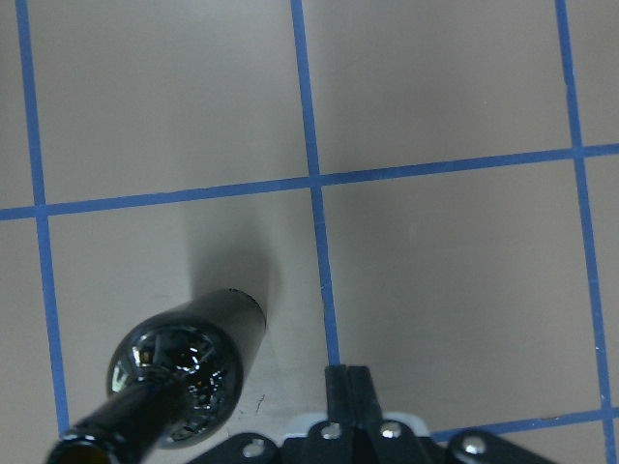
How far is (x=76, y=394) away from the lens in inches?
15.31

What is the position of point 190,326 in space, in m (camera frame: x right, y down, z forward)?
(-0.065, 0.050, 0.234)

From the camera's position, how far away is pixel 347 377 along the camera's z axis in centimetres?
14.8

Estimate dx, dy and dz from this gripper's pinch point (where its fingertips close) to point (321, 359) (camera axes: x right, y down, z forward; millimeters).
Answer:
(-5, 55, 237)

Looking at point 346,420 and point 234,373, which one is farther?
point 234,373

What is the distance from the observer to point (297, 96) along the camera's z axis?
39.8 centimetres

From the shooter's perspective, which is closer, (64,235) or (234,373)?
(234,373)

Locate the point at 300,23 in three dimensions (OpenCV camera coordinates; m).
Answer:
(-0.012, -0.185, 0.399)

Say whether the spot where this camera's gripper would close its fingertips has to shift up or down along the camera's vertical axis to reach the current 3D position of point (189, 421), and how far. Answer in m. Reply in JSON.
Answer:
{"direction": "down", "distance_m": 0.034}

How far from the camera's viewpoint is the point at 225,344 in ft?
0.785

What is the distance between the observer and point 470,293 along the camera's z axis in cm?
40.3

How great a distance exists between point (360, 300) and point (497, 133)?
19.5cm

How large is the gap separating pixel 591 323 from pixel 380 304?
19.5 centimetres

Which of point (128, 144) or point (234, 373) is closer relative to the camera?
point (234, 373)

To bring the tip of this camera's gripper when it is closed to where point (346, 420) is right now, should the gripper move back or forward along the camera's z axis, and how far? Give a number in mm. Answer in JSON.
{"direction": "back", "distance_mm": 40}

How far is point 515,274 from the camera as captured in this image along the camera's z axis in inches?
15.93

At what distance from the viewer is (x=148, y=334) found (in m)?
0.229

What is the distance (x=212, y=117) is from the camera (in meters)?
0.395

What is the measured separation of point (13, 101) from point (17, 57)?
39 mm

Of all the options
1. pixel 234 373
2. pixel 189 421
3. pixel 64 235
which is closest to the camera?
pixel 189 421

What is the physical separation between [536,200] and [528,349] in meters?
0.135

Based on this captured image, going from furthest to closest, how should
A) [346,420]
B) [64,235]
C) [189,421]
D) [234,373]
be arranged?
[64,235] → [234,373] → [189,421] → [346,420]

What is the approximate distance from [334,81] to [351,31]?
0.158ft

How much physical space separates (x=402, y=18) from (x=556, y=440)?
1.334 ft

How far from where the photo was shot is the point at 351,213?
399 mm

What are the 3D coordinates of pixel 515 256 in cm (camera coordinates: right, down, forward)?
(18.2, 2.3, 40.5)

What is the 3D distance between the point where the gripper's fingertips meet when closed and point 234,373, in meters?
0.098
